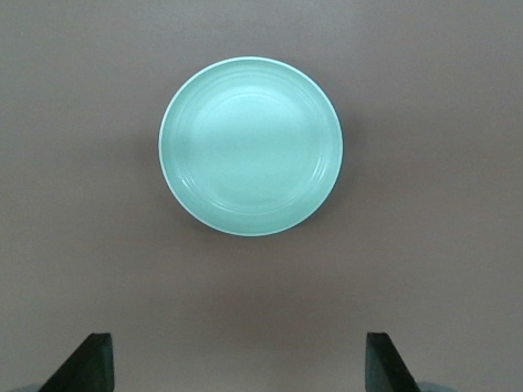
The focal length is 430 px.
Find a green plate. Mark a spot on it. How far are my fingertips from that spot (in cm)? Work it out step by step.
Where the fingertips would meet: at (240, 342), depth: about 16.4 cm
Green plate: at (250, 137), depth: about 48.1 cm
Forward = object depth - fingertip depth = 48.1 - 16.4 = 31.7 cm
Right of the fingertips: about -0.9 cm
Down from the fingertips: about -11.0 cm
Straight-line distance = sqrt(forward^2 + right^2 + down^2) = sqrt(31.7^2 + (-0.9)^2 + (-11.0)^2) = 33.6 cm
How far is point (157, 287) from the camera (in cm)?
53.3
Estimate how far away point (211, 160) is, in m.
0.486
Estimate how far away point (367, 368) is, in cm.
14.6
